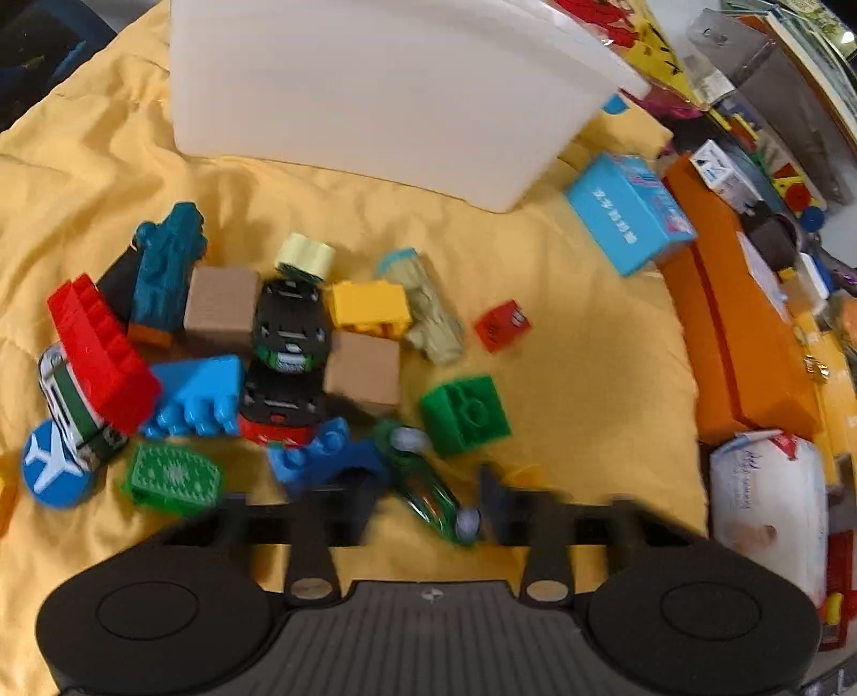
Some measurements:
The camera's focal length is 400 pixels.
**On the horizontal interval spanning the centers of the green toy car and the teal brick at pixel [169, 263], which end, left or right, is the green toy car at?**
right

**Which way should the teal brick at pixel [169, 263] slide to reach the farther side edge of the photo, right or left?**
right

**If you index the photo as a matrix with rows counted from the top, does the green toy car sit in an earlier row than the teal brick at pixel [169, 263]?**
no

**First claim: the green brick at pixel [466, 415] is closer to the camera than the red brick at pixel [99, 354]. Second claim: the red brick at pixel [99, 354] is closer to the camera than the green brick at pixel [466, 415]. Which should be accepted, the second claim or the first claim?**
the second claim

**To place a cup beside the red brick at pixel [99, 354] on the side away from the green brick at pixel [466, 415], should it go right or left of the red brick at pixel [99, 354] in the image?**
left

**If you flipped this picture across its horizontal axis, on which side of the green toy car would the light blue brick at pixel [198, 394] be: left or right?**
left

